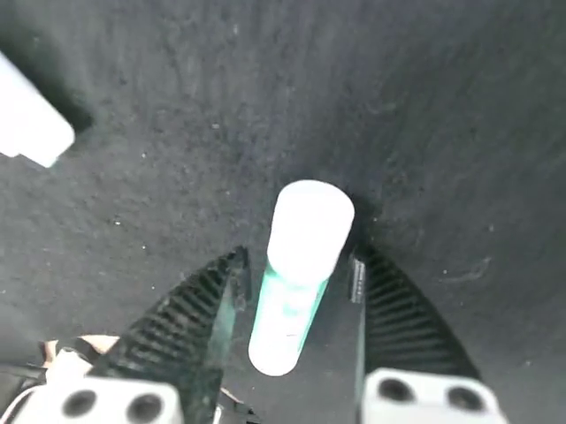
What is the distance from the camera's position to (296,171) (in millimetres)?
111

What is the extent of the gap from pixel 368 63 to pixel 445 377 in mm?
67

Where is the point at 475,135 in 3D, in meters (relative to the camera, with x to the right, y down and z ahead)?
(0.045, -0.016, 0.093)

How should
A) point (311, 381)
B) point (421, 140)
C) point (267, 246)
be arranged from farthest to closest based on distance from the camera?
point (311, 381), point (267, 246), point (421, 140)

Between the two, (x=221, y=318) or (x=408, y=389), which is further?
(x=221, y=318)

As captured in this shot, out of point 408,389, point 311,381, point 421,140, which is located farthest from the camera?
point 311,381

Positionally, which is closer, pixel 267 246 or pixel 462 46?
pixel 462 46

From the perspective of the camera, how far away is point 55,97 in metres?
0.113

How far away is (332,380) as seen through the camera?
189 millimetres

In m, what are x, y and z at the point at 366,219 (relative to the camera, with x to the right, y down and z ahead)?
(0.026, 0.004, 0.117)

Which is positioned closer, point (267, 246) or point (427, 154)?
point (427, 154)

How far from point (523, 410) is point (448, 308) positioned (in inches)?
3.00

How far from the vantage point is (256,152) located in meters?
0.110

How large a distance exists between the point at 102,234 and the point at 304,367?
10.7 centimetres

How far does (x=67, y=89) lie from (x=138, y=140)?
0.022 metres

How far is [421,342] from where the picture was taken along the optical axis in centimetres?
8.9

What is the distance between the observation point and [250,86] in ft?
0.320

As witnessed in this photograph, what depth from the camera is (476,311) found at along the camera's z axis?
0.132 meters

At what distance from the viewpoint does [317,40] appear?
3.42 inches

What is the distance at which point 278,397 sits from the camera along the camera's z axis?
0.214 meters

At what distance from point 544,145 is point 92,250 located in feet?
0.502

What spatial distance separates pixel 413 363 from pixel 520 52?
0.066 m

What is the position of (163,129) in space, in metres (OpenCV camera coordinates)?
(-0.032, -0.022, 0.112)
